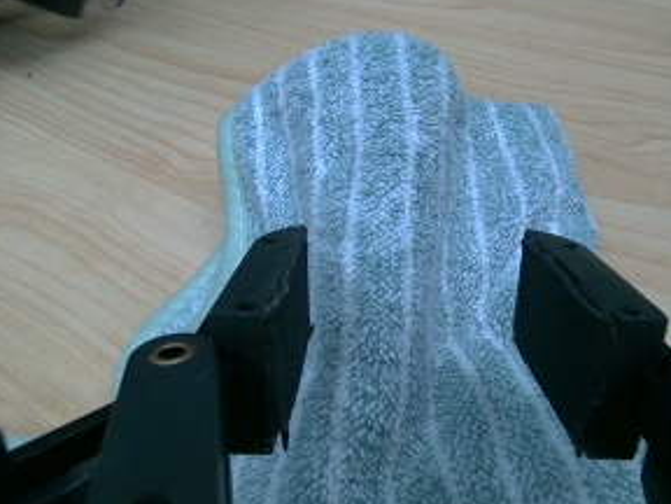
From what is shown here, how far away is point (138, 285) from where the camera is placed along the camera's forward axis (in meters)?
0.17

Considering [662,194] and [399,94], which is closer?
[399,94]

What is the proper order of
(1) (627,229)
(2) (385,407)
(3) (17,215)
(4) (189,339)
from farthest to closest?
(3) (17,215)
(1) (627,229)
(2) (385,407)
(4) (189,339)

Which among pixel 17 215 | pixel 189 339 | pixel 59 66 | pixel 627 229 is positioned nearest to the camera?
pixel 189 339

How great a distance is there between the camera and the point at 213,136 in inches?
8.50

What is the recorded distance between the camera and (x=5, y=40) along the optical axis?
277 millimetres

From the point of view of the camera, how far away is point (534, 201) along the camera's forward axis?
147mm

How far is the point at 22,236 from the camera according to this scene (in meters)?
0.19

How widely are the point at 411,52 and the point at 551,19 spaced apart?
0.15 meters

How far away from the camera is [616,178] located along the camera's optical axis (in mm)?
183

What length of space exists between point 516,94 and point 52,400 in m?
0.21

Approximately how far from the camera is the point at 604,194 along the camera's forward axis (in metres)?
0.18

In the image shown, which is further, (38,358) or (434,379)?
(38,358)

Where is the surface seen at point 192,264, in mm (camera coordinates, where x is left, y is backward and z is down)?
(48, -175, 4)

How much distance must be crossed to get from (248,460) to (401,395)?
0.03m

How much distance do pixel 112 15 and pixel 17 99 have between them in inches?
3.05

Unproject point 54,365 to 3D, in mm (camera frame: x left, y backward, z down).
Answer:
(83, -157, 34)

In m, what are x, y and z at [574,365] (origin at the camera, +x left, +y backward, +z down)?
(-0.037, -0.076, 0.018)

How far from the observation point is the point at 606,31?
24.2 cm

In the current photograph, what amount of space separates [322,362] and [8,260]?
132mm

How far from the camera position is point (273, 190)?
0.508 feet

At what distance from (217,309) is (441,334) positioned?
73mm

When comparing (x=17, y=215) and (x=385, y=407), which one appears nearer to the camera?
(x=385, y=407)
